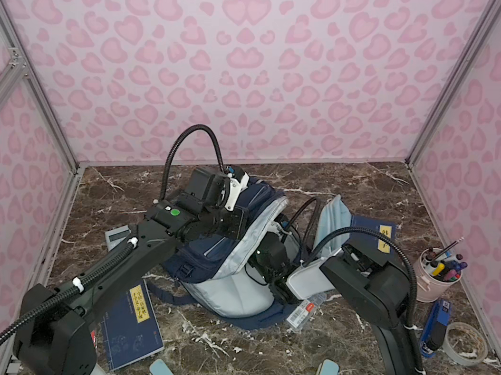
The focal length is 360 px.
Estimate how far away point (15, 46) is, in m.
0.911
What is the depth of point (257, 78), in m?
1.030
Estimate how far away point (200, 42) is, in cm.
95.2
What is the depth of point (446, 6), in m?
0.875
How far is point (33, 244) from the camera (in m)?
1.055
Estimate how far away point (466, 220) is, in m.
1.014
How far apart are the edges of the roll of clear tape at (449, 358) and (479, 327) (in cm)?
11.3
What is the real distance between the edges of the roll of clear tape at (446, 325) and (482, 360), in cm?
9.8
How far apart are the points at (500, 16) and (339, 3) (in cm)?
38.5
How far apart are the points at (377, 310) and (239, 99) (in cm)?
74.4
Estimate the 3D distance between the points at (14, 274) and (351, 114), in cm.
108.8
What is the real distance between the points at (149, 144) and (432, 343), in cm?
97.0
